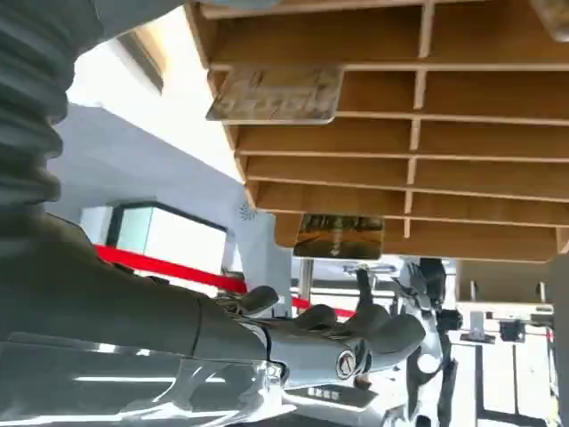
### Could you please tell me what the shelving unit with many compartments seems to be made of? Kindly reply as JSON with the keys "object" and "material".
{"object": "shelving unit", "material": "wood"}

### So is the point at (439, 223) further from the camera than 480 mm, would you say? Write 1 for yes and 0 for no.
0

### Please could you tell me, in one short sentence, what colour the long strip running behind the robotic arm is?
The long strip behind the robotic arm is red.

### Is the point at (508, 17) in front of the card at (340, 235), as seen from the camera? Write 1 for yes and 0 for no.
1

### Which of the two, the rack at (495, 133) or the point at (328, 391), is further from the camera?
The point at (328, 391)

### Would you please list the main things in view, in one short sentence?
I can see a compartmented shelving unit, some flat patterned cards, a grey robotic arm and hand, a red strip and a bright window-like panel.

